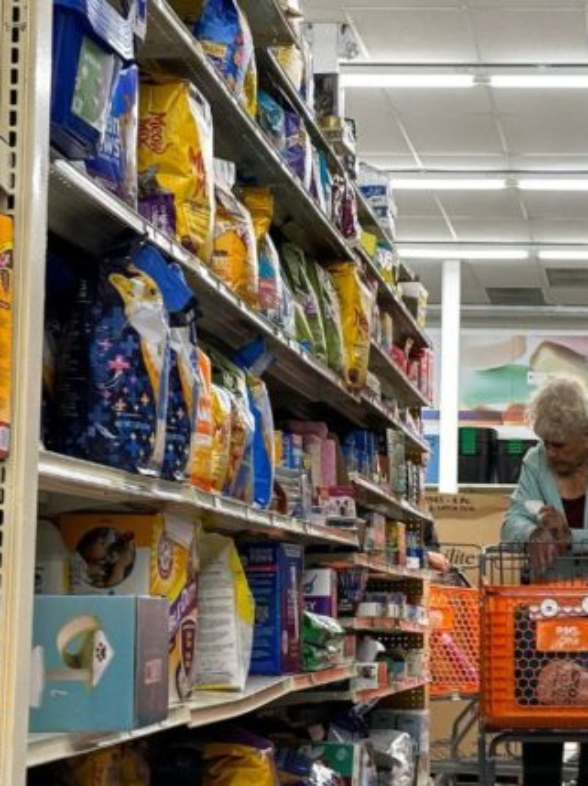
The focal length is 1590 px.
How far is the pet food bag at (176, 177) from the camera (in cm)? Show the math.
Edge pixels: (178, 77), (180, 243)
Actual size ~ 31.4 cm
Size in pixels = sqrt((180 - 178)**2 + (243 - 77)**2) = 166 px
Depth = focal length * actual size / size in pixels = 1590 * 31.4 / 166 = 300.8 cm
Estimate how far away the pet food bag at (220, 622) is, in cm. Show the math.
Edge pixels: (228, 536), (222, 691)
Actual size ~ 32.8 cm
Size in pixels = sqrt((228 - 222)**2 + (691 - 536)**2) = 155 px
Depth = focal length * actual size / size in pixels = 1590 * 32.8 / 155 = 336.5 cm
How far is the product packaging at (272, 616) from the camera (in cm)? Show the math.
Edge pixels: (271, 541), (271, 675)
Actual size ~ 33.9 cm
Size in pixels = 675 - 541 = 134 px
Depth = focal length * actual size / size in pixels = 1590 * 33.9 / 134 = 402.2 cm
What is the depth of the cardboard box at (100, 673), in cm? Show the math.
Edge pixels: (30, 663), (169, 663)
Actual size ~ 20.7 cm
Size in pixels = 169 - 30 = 139 px
Depth = focal length * actual size / size in pixels = 1590 * 20.7 / 139 = 236.8 cm
